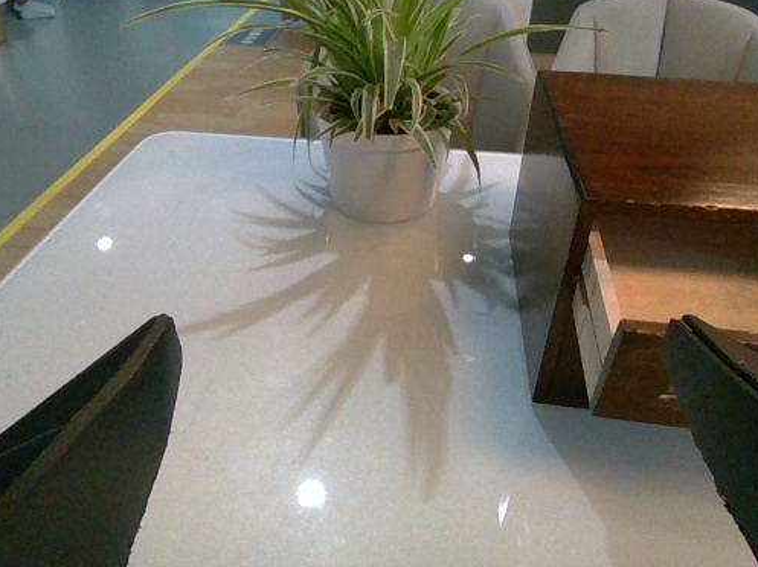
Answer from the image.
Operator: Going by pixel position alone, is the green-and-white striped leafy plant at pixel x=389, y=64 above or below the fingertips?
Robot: above
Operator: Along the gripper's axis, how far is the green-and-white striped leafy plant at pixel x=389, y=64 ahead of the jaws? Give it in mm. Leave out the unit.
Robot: 400
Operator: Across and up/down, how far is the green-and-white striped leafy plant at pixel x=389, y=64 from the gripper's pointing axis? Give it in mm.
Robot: right: 15 and down: 73
